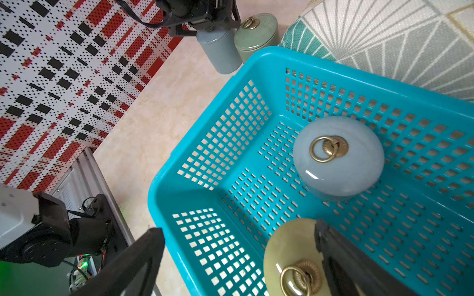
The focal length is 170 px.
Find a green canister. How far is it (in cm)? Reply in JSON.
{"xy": [255, 36], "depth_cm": 27.8}
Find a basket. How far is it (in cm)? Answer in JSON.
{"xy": [227, 190], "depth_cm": 28.9}
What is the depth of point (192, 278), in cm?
15.7
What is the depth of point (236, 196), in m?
0.279
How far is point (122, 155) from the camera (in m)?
0.444
